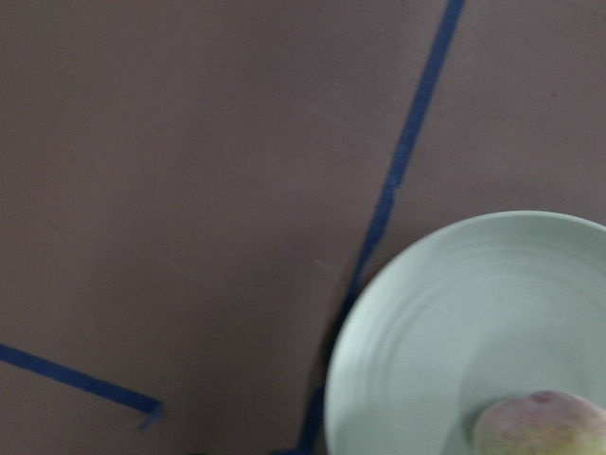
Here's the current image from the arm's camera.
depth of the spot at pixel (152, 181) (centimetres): 27.3
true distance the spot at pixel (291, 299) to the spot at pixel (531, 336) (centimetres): 14.6
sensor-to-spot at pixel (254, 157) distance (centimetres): 27.3
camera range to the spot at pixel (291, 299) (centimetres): 27.2
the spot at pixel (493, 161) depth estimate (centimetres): 27.3
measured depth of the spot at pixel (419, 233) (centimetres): 27.2
